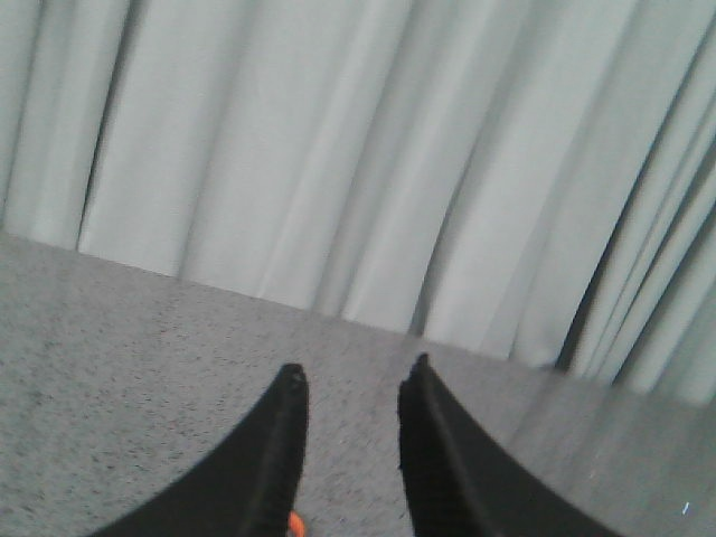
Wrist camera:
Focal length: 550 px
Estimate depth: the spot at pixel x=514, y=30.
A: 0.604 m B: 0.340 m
A

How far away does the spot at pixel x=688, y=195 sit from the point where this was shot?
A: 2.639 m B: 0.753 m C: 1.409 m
B

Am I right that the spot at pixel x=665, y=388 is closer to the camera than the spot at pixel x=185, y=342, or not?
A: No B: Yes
A

